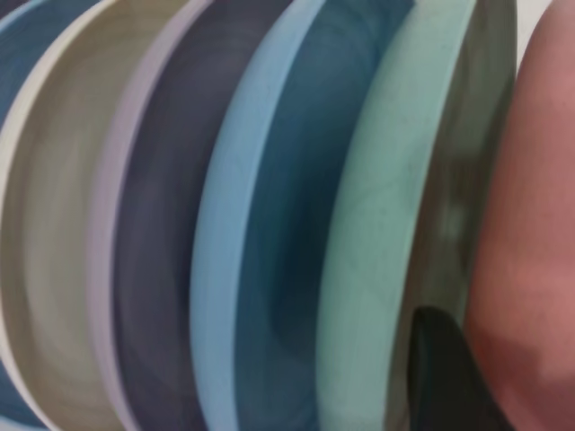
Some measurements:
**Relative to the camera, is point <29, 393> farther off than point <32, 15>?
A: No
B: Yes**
A: No

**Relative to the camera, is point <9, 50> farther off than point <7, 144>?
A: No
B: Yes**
B: Yes

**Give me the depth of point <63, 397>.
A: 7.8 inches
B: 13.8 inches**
A: 7.8 inches

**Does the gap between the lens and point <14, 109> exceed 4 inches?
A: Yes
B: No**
A: Yes

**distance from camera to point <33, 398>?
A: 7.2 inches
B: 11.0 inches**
A: 7.2 inches

